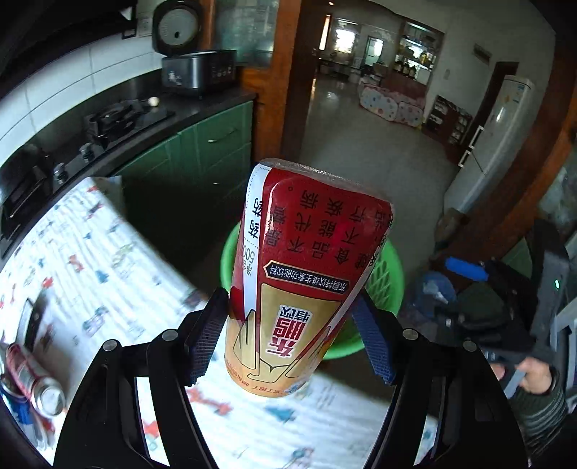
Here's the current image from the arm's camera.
Which is closer to where the photo was taken from, pixel (186,110) or pixel (232,129)?
Pixel (186,110) is the nearer one.
what is distance between pixel (267,109) and pixel (221,195)
[inches]
roughly 17.5 inches
How far is pixel (315,372) from me, looking through this camera in inches?
Close to 8.0 inches.
If I'm looking through this camera, how far away is pixel (286,388) in inches?
It's 4.6 inches away.
In this picture, how far from the camera is pixel (162,234) in inches?
That's 29.1 inches.
Guess how far pixel (221,195) is from the lens. [inches]
The depth is 39.0 inches.
